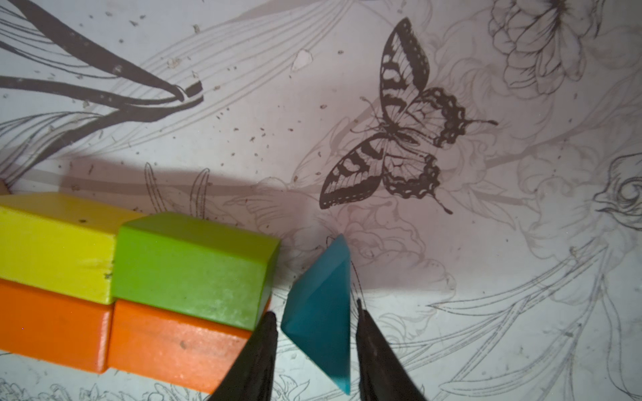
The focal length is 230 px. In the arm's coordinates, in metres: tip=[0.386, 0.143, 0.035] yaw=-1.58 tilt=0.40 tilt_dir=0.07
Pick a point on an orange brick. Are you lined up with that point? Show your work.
Orange brick: at (173, 344)
Where the gripper would land: (317, 324)
Gap right in the image ~ -0.059 m
Gap up in the image ~ -0.008 m
Image right, in the arm's axes = (cos(yaw), sin(yaw)) = (cos(-1.58), sin(-1.58)) = (-0.009, -1.000)
Image up, in the arm's axes = (-sin(yaw), cos(yaw)) = (1.000, -0.009)
Move = gap right * image right + gap up * image up = -0.059 * (-0.009, -1.000) + (-0.008) * (1.000, -0.009) = (-0.007, 0.059) m
New position = tip + move = (0.386, 0.143) + (-0.007, 0.059) = (0.379, 0.202) m
Length of the move = sqrt((-0.007)**2 + 0.059**2) = 0.059 m
Lined up (within 0.02 m)? 0.059 >= 0.02, so no
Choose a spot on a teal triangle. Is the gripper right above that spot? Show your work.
Teal triangle: at (319, 313)
Where the gripper would land: (317, 324)
Gap right in the image ~ 0.001 m
Gap up in the image ~ 0.008 m
Image right, in the arm's axes = (cos(yaw), sin(yaw)) = (cos(-1.58), sin(-1.58)) = (-0.009, -1.000)
Image up, in the arm's axes = (-sin(yaw), cos(yaw)) = (1.000, -0.009)
Move = gap right * image right + gap up * image up = 0.001 * (-0.009, -1.000) + 0.008 * (1.000, -0.009) = (0.008, -0.001) m
New position = tip + move = (0.386, 0.143) + (0.008, -0.001) = (0.394, 0.142) m
Length of the move = sqrt(0.008**2 + (-0.001)**2) = 0.008 m
Lined up (within 0.02 m)? 0.008 < 0.02, so yes
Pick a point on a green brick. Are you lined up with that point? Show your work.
Green brick: at (195, 268)
Where the gripper would land: (317, 324)
Gap right in the image ~ -0.049 m
Gap up in the image ~ 0.024 m
Image right, in the arm's axes = (cos(yaw), sin(yaw)) = (cos(-1.58), sin(-1.58)) = (-0.009, -1.000)
Image up, in the arm's axes = (-sin(yaw), cos(yaw)) = (1.000, -0.009)
Move = gap right * image right + gap up * image up = -0.049 * (-0.009, -1.000) + 0.024 * (1.000, -0.009) = (0.024, 0.049) m
New position = tip + move = (0.386, 0.143) + (0.024, 0.049) = (0.410, 0.192) m
Length of the move = sqrt(0.024**2 + 0.049**2) = 0.055 m
Lined up (within 0.02 m)? 0.055 >= 0.02, so no
